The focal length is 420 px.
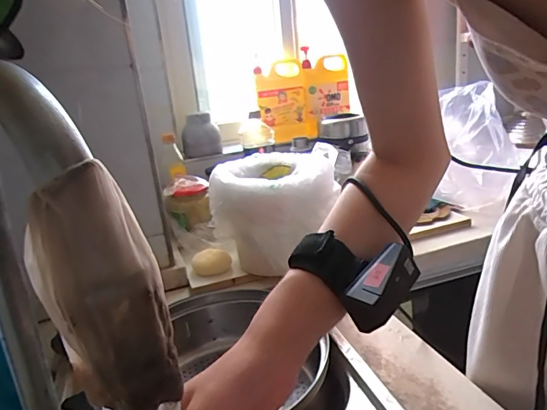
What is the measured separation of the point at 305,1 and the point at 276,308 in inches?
42.80

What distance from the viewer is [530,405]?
1.523ft

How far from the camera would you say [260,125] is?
1091 mm

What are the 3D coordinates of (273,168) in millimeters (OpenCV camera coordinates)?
(0, -74, 861)

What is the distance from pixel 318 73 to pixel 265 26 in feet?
0.635

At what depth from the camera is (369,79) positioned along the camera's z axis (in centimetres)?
33.2

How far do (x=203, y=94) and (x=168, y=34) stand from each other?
0.192m

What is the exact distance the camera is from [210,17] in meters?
1.145

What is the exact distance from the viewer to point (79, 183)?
6.17 inches

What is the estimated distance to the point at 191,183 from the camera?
92.4cm

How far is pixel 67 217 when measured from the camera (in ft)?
0.505

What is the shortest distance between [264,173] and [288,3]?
57.8 centimetres

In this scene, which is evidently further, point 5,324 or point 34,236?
point 5,324

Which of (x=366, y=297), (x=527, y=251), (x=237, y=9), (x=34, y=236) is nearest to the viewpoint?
(x=34, y=236)

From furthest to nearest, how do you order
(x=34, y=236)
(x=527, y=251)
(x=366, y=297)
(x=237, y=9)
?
(x=237, y=9) > (x=527, y=251) > (x=366, y=297) > (x=34, y=236)

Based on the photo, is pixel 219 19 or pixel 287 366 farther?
pixel 219 19

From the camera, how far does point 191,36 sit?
1.130m

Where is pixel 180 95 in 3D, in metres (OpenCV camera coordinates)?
(-0.245, -0.286, 1.106)

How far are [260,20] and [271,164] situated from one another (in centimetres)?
52.0

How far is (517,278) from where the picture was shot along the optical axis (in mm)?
450

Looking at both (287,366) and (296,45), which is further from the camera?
(296,45)

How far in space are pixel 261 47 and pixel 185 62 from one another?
0.217 metres

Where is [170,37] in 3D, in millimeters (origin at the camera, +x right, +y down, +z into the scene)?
(-257, -416, 1053)
